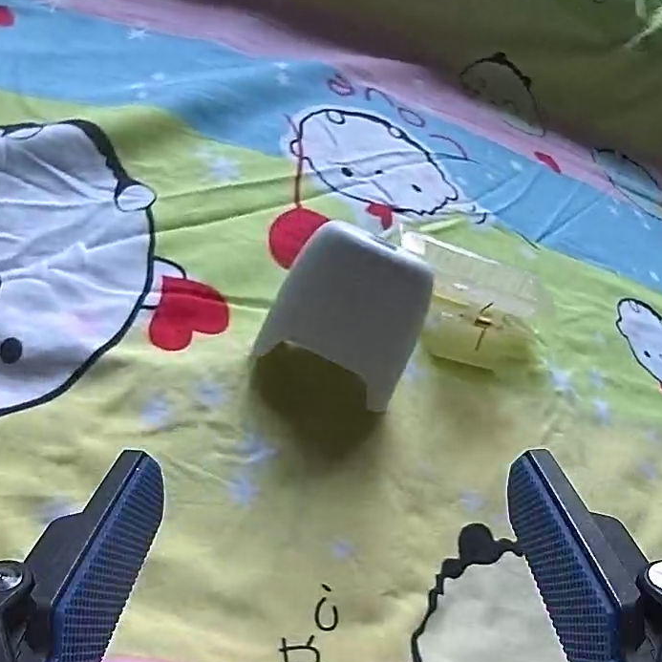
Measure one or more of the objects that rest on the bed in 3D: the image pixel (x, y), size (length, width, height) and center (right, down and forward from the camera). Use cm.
- white plastic stool: [352, 300]; [5.0, 3.2, 4.9]; [0.4, -0.2, 20.4] cm

